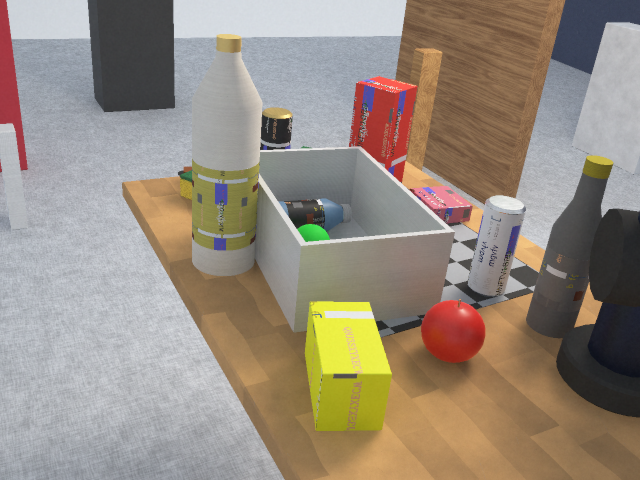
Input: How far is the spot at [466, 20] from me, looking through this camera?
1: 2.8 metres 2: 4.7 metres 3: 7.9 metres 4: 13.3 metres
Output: 1: 2.8 metres
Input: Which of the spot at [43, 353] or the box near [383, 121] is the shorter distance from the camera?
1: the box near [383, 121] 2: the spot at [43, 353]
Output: 1: the box near [383, 121]
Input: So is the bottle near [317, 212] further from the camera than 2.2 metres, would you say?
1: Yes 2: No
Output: 2: No
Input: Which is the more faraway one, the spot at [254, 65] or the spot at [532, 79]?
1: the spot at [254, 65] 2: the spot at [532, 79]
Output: 1: the spot at [254, 65]
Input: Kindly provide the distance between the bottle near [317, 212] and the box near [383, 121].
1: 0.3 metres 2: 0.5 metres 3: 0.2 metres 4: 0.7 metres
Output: 3: 0.2 metres
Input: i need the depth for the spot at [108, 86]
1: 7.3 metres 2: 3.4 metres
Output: 2: 3.4 metres
